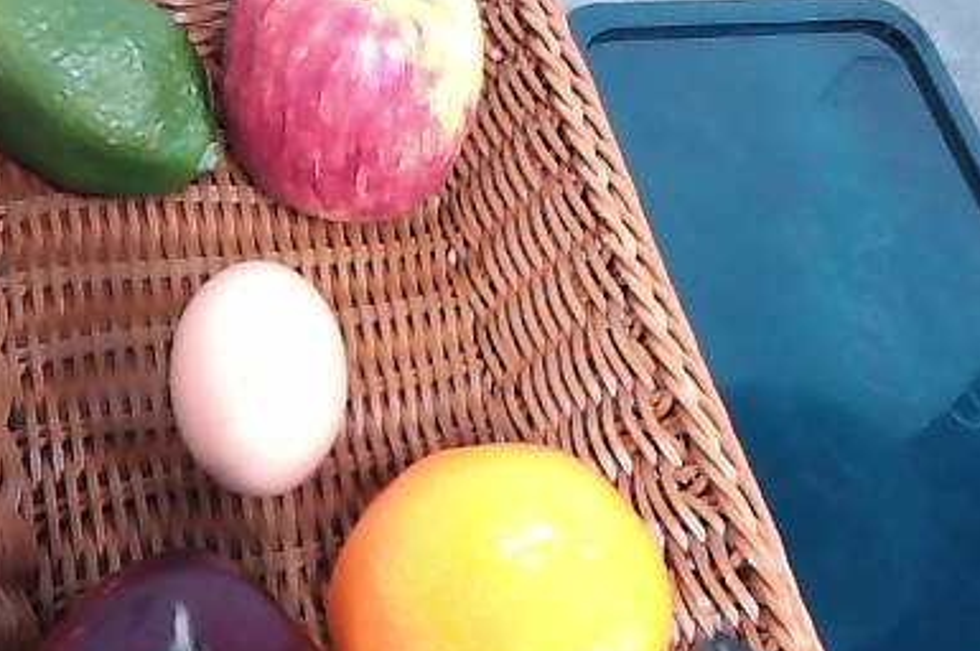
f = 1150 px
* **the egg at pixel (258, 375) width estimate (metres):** 0.042
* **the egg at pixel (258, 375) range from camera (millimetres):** 271
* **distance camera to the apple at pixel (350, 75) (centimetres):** 28.8
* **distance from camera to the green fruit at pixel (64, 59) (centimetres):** 28.6
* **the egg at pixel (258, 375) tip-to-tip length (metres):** 0.059
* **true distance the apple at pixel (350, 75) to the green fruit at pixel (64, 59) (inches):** 2.8
